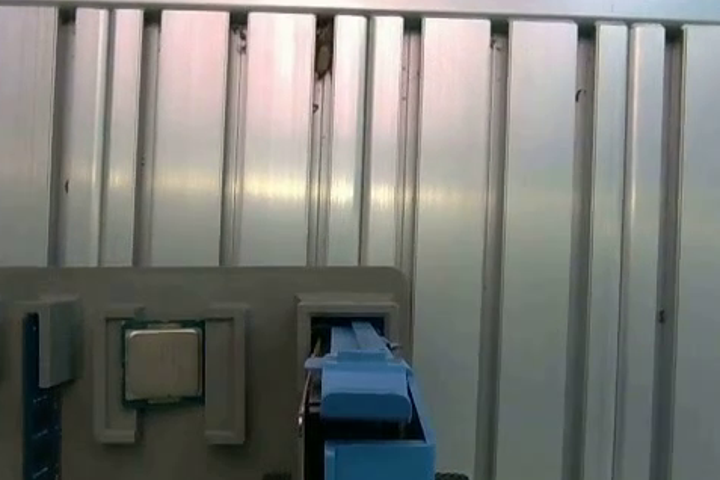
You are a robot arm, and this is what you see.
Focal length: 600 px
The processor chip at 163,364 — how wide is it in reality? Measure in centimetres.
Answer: 3.2 centimetres
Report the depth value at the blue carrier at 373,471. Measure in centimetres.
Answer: 11.2 centimetres
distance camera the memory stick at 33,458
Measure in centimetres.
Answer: 24.5 centimetres
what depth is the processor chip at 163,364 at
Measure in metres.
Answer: 0.255 metres
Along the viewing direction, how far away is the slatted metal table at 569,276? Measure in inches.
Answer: 10.8 inches
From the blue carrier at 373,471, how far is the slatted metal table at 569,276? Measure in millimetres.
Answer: 194 millimetres
